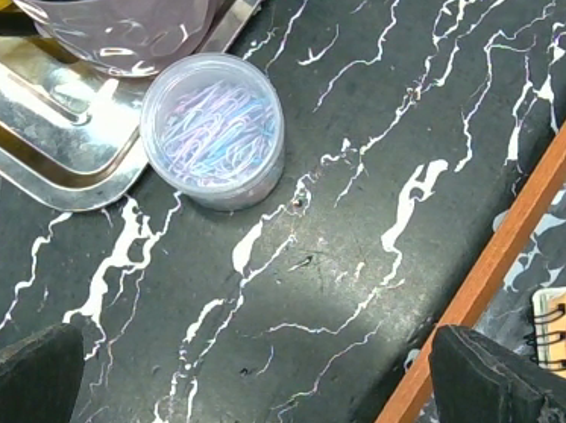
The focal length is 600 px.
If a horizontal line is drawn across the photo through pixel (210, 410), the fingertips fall above it.
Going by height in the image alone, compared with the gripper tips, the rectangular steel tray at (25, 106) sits higher.
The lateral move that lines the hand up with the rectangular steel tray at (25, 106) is 0.12 m left.
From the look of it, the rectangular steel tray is 0.30 m from the camera.
